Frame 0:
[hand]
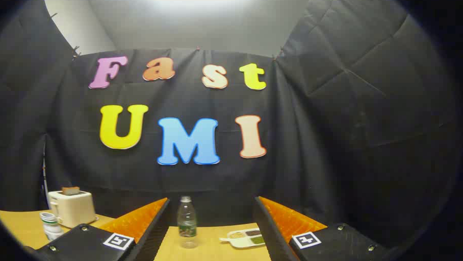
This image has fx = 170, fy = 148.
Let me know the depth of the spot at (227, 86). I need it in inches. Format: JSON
{"value_in": 41.4}

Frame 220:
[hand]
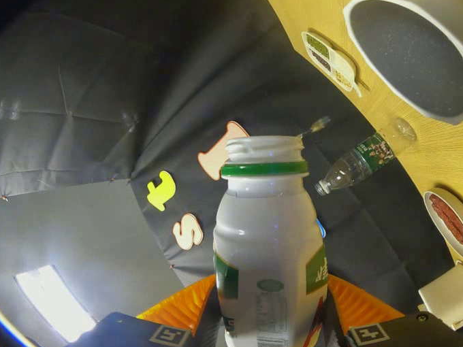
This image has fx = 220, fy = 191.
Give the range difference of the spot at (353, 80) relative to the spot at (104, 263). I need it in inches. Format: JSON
{"value_in": -34.7}

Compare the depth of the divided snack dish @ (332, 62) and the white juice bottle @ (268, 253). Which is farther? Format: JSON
{"value": "divided snack dish"}

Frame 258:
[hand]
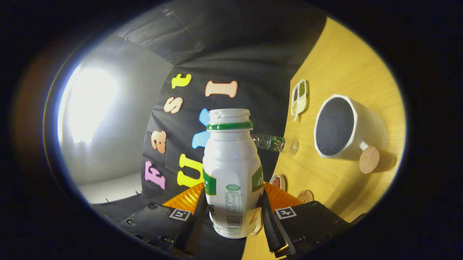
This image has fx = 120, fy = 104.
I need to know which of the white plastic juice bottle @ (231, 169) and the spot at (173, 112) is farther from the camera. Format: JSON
{"value": "spot at (173, 112)"}

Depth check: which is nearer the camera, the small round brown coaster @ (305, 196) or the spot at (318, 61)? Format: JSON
{"value": "small round brown coaster @ (305, 196)"}

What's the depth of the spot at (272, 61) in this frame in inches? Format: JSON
{"value_in": 24.9}

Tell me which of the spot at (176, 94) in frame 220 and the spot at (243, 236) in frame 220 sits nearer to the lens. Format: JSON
{"value": "spot at (243, 236) in frame 220"}

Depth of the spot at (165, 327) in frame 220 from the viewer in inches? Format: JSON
{"value_in": 2.5}

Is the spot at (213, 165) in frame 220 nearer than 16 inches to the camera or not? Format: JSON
{"value": false}

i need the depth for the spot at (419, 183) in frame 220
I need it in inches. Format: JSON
{"value_in": 15.0}

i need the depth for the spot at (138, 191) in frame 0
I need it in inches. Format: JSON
{"value_in": 27.6}

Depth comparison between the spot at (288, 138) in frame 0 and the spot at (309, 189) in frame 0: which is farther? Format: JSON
{"value": "spot at (288, 138) in frame 0"}

